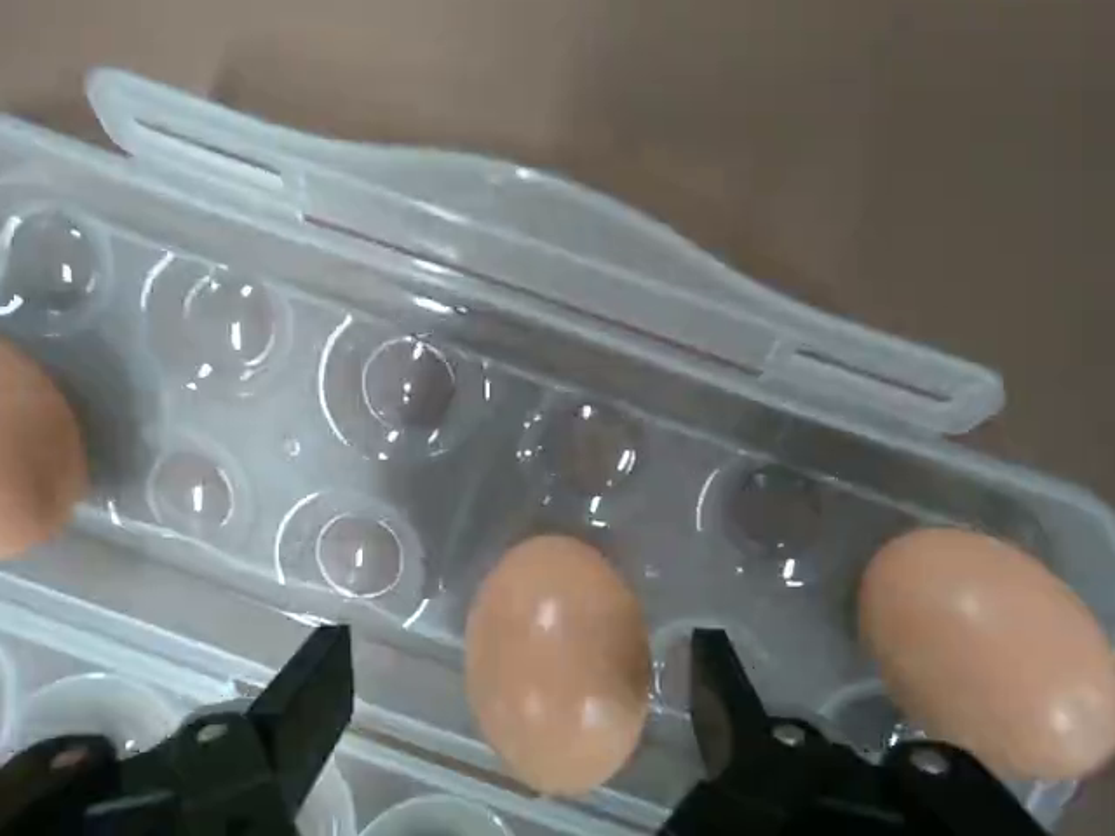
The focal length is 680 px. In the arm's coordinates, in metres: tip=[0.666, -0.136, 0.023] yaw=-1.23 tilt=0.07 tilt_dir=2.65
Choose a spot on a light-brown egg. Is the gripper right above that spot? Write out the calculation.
Light-brown egg: pixel (44, 471)
Going straight down, the gripper lands at: (524, 646)
Offset right in the image ~ -0.109 m
Offset up in the image ~ 0.042 m
Image right, in the arm's axes = (cos(yaw), sin(yaw)) = (cos(-1.23), sin(-1.23)) = (0.334, -0.942)
Image up, in the arm's axes = (-sin(yaw), cos(yaw)) = (0.942, 0.334)
Move = offset right * image right + offset up * image up = -0.109 * (0.334, -0.942) + 0.042 * (0.942, 0.334) = (0.003, 0.117) m
Target = tip + move = (0.666, -0.136) + (0.003, 0.117) = (0.669, -0.019) m
Length of the move = sqrt(0.003**2 + 0.117**2) = 0.117 m
Lined up (within 0.02 m)? 0.117 >= 0.02, so no
